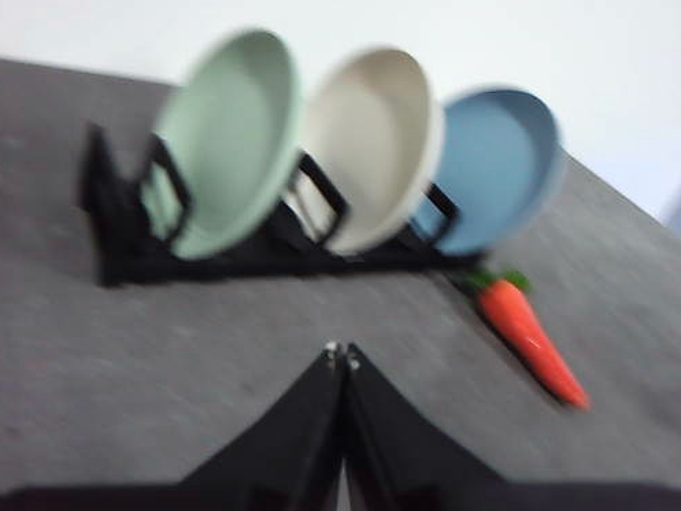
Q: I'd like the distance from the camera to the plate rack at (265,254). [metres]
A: 0.558 m or so.
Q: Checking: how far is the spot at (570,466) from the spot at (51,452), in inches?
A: ~14.9 in
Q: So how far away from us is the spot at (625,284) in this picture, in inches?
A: The camera is 32.0 in from the spot at (625,284).
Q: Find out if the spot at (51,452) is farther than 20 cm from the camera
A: yes
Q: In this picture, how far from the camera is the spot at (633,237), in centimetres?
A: Close to 97.0 cm.
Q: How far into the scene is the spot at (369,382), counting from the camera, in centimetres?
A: It's 11.1 cm away.
